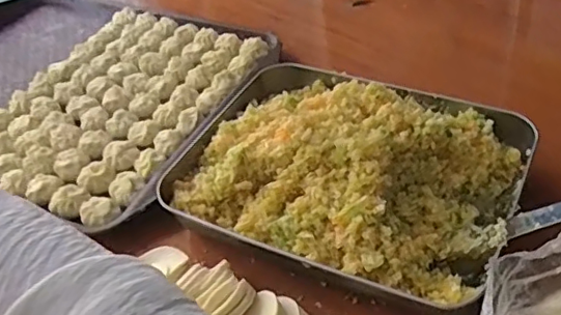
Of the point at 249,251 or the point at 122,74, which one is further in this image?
the point at 122,74

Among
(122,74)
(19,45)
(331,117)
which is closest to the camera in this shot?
(331,117)

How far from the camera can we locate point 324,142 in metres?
0.433

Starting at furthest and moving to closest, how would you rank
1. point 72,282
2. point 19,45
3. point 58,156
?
point 19,45, point 58,156, point 72,282

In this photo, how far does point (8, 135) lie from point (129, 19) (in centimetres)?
21.0

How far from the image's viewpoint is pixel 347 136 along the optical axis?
43.2cm

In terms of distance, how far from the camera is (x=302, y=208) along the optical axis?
41.8 centimetres

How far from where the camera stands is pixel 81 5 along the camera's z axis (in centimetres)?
78.7

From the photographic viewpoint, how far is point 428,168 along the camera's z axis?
44.2cm

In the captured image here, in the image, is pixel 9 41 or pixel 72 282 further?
pixel 9 41

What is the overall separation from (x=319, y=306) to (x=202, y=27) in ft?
1.266

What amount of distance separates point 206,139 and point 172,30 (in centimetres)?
23.9

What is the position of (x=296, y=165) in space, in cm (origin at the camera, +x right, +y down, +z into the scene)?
(1.2, 0.6, 43.6)

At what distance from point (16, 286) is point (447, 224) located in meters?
0.292

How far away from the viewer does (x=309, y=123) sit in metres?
0.440

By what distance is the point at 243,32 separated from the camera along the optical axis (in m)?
0.669

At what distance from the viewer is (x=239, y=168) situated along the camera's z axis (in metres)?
0.450

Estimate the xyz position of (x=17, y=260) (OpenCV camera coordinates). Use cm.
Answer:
(-10.4, 4.1, 24.8)

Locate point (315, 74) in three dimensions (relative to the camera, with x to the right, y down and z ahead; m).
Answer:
(0.034, -0.078, 0.550)

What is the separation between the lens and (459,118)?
0.476 meters

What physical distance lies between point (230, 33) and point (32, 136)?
9.06 inches

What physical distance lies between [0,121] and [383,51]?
393mm

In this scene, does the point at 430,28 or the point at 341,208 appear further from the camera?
the point at 430,28
